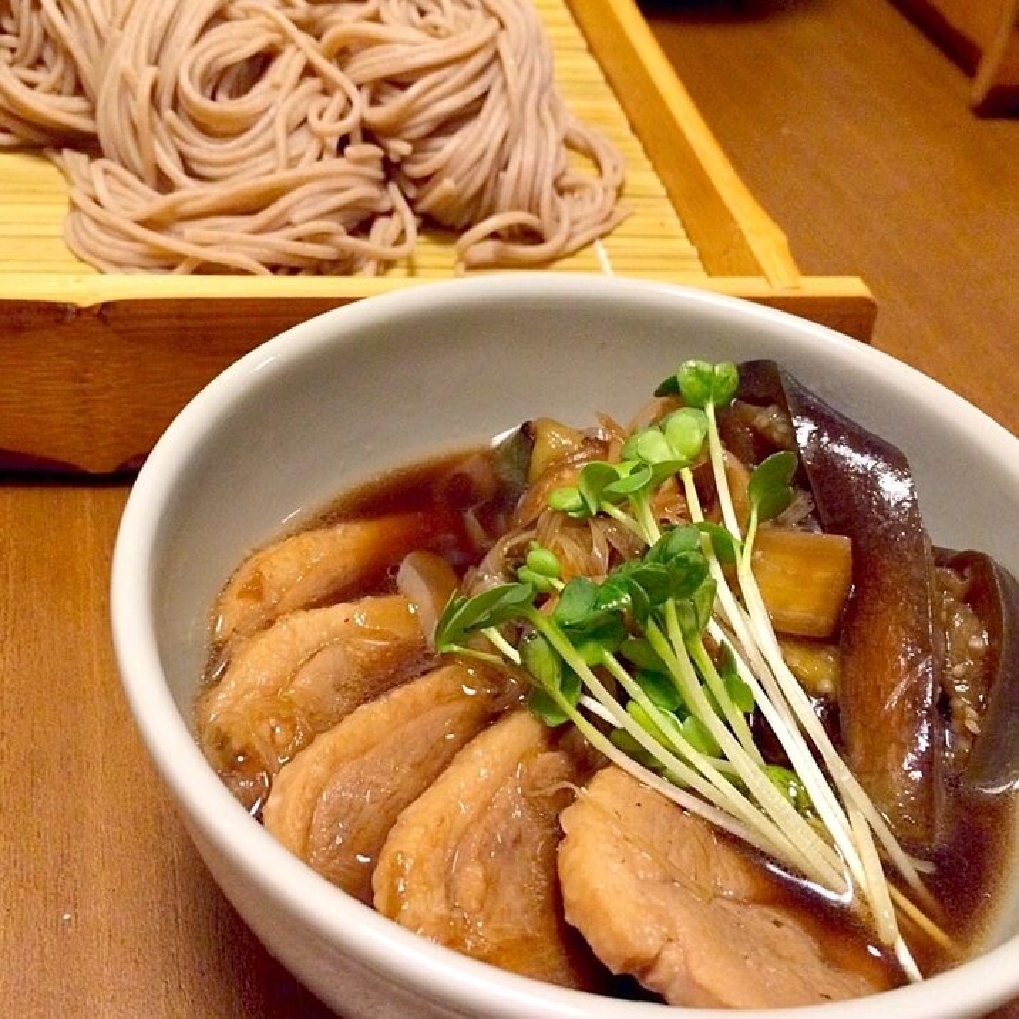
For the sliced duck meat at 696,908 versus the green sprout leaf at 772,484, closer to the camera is the sliced duck meat.
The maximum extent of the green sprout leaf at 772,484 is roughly 1 centimetre.
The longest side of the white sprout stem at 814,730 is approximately 9 centimetres.
